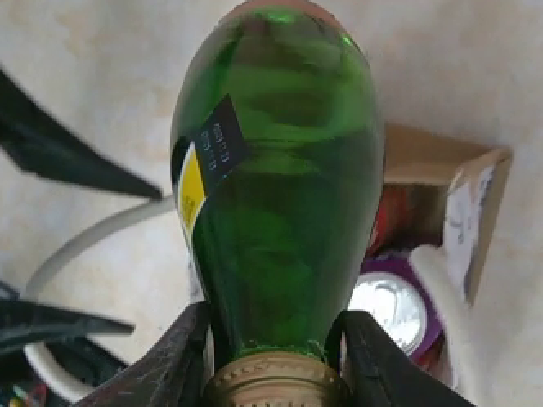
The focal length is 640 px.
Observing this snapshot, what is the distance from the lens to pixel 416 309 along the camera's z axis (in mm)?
362

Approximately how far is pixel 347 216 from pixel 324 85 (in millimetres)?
40

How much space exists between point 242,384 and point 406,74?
0.389 m

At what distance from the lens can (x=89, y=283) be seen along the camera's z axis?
61.4 centimetres

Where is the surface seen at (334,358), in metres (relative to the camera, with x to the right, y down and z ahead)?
(0.013, 0.031, 0.128)

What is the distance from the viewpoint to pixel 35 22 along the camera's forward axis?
606mm

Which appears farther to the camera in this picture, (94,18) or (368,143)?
(94,18)

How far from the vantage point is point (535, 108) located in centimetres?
42.9

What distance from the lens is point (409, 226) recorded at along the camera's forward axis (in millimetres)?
456

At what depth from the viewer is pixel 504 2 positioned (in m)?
0.430

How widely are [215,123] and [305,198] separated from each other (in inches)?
1.39

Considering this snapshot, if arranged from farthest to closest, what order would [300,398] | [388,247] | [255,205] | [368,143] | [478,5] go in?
[478,5]
[388,247]
[368,143]
[255,205]
[300,398]

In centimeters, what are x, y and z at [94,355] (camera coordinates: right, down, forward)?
(-16.9, 14.6, 61.7)

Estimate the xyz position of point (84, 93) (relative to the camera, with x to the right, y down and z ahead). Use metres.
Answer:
(-0.169, -0.099, 0.590)

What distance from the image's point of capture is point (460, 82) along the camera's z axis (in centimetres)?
44.9

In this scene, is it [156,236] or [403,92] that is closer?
[403,92]

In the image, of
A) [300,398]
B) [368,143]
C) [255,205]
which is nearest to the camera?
[300,398]

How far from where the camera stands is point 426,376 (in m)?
0.095

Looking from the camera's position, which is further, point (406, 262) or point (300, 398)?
point (406, 262)

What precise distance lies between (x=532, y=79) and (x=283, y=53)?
30.6 cm

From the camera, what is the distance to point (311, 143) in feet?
0.520

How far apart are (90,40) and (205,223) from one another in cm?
47.6

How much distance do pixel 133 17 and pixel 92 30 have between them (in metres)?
0.045
